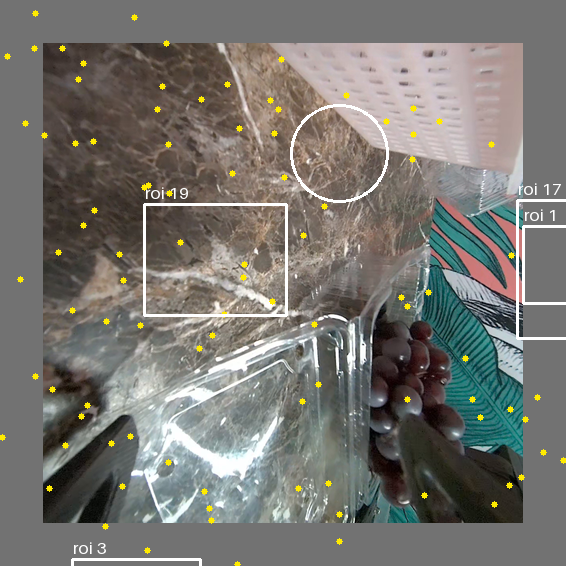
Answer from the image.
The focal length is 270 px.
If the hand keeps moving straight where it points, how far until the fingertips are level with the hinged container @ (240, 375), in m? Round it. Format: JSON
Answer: {"value_m": 0.05}
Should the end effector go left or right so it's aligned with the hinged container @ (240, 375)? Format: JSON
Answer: {"value": "left"}
